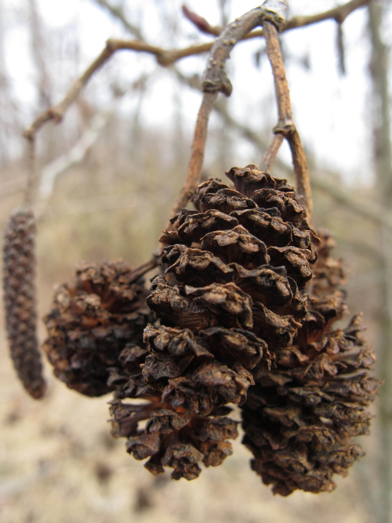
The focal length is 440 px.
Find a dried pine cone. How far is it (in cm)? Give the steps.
Location: (218, 317)
Edges: (158, 471), (270, 178)
Apparent size = √((270 − 158)² + (471 − 178)²) = 314 px
Actual size ≈ 2.1 cm
Depth = focal length × actual size ÷ apparent size = 440 × 2.1 ÷ 314 = 2.9 cm
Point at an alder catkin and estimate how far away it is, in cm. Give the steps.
Location: (22, 301)
Edges: (17, 210), (33, 397)
Apparent size = √((33 − 17)² + (397 − 210)²) = 188 px
Actual size ≈ 2.2 cm
Depth = focal length × actual size ÷ apparent size = 440 × 2.2 ÷ 188 = 5.1 cm
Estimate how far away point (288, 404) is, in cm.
3.6
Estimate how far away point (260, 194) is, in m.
0.033
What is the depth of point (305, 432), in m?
0.035
